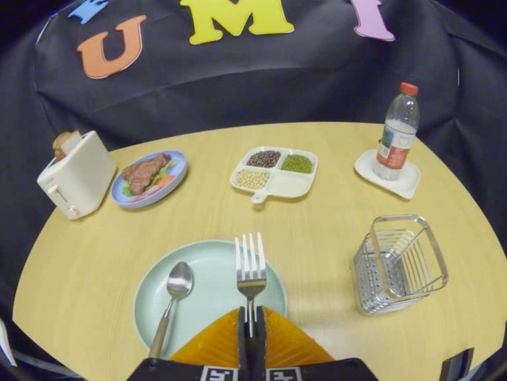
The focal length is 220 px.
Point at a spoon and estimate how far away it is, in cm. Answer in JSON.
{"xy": [180, 280], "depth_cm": 27.2}
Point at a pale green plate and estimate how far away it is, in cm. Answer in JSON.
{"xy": [215, 297], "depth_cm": 25.8}
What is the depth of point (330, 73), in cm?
57.0
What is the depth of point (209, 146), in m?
0.563
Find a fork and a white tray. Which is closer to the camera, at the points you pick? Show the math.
Fork: pixel (251, 274), depth ≈ 16.2 cm
White tray: pixel (278, 174), depth ≈ 41.2 cm
Depths: 16.2 < 41.2
Closer to the camera: fork
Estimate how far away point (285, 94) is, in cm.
65.2
